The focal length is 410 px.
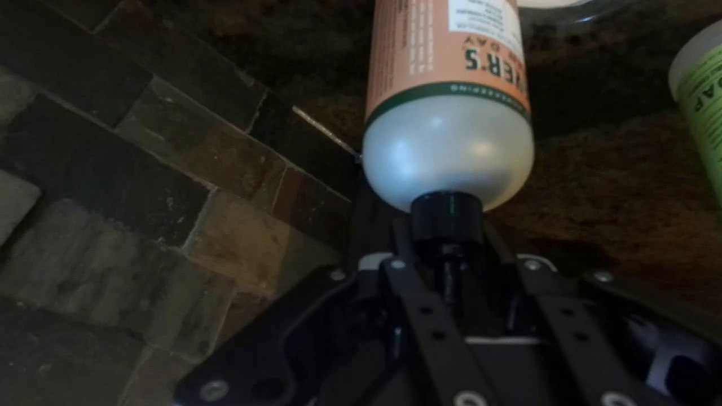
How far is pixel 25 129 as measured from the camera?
197 millimetres

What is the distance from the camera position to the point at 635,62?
0.247 m

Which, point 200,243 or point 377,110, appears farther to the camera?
point 200,243

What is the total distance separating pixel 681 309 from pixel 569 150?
22.8 cm

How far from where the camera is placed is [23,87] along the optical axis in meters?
0.203

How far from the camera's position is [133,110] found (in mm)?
235

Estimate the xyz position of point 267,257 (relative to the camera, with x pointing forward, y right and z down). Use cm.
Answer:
(25.9, -6.0, 3.3)

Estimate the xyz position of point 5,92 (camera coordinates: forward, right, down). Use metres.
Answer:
(0.197, -0.170, -0.053)

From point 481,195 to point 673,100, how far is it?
0.659ft

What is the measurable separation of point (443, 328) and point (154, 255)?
17.8cm

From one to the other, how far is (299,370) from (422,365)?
0.034m

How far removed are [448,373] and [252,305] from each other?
0.187 m

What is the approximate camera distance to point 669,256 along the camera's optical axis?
397mm

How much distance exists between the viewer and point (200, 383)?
81 millimetres

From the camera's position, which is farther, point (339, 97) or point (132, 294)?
point (339, 97)

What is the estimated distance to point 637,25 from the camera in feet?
0.752

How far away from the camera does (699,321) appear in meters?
0.101

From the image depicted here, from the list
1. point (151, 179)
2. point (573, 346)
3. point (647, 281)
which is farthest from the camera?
point (647, 281)

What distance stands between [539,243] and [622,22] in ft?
0.770

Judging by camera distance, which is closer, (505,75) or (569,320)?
(569,320)

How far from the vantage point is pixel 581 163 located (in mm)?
320

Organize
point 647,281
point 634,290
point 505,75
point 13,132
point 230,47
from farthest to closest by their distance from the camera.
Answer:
1. point 647,281
2. point 230,47
3. point 13,132
4. point 505,75
5. point 634,290

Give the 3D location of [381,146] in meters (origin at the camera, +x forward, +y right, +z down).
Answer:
(0.152, 0.006, -0.021)
